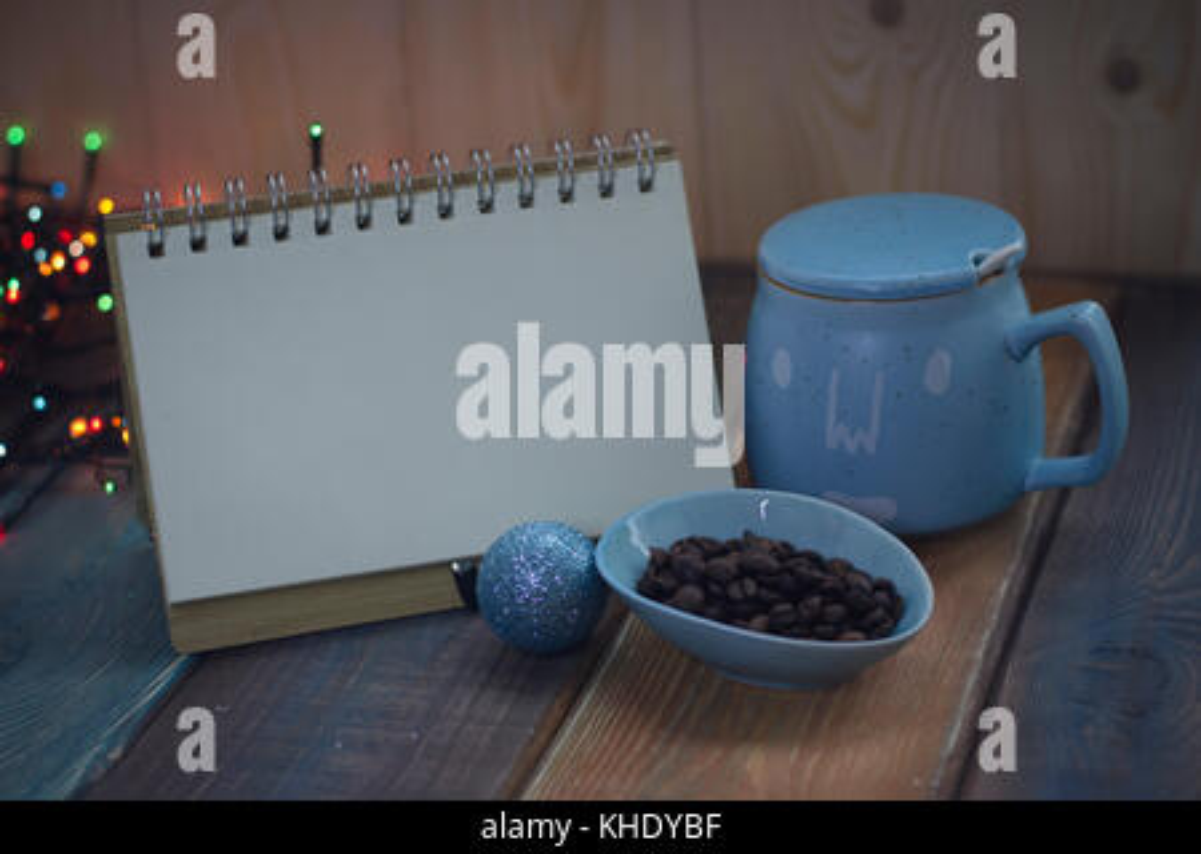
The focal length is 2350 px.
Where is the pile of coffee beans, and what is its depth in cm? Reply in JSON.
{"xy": [772, 588], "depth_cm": 73.2}
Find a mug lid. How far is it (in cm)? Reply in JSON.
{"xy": [890, 246], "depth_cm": 78.2}
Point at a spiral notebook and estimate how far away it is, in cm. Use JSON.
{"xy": [390, 377], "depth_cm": 79.7}
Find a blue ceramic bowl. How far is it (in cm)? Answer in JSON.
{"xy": [775, 524], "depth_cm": 77.4}
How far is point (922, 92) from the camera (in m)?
0.979
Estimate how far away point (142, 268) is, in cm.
79.2
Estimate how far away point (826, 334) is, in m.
0.777
